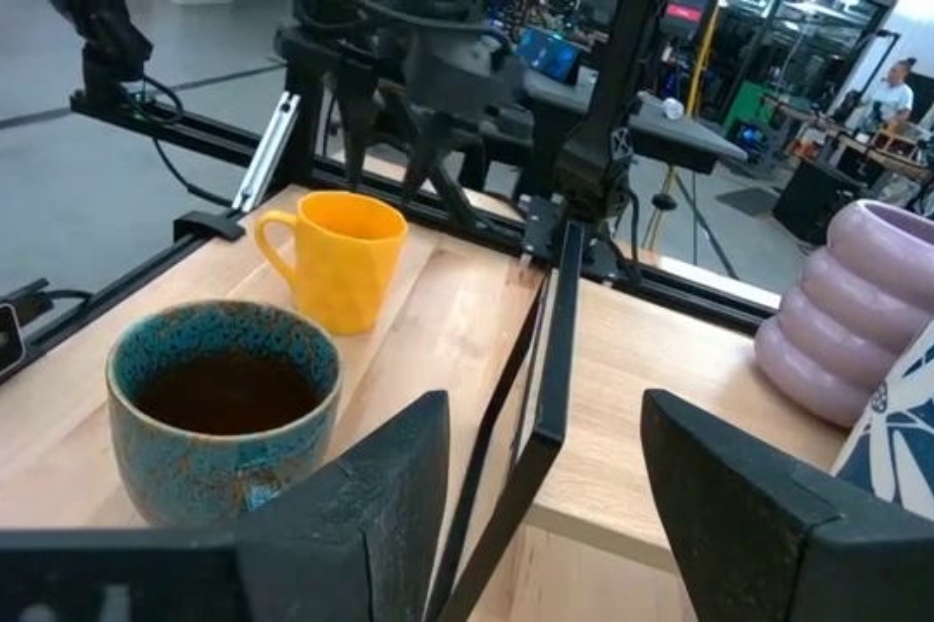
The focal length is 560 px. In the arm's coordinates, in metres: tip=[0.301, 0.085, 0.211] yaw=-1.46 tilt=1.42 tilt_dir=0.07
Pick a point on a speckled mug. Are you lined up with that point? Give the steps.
Speckled mug: pixel (201, 477)
Where the gripper would land if lowered straight down: below the picture
Error right in the picture ≈ -0.098 m
Error up in the picture ≈ 0.080 m
Picture right, in the arm's axes = (cos(yaw), sin(yaw)) = (cos(-1.46), sin(-1.46)) = (0.111, -0.994)
Picture up, in the arm's axes = (-sin(yaw), cos(yaw)) = (0.994, 0.111)
Move = error right · picture right + error up · picture up = -0.098 · (0.111, -0.994) + 0.080 · (0.994, 0.111) = (0.069, 0.106) m
Goal = tip + move = (0.301, 0.085) + (0.069, 0.106) = (0.370, 0.191) m
Length of the move = √(0.069² + 0.106²) = 0.126 m
Lined up (within 0.02 m)? 0.126 ≥ 0.02, so no
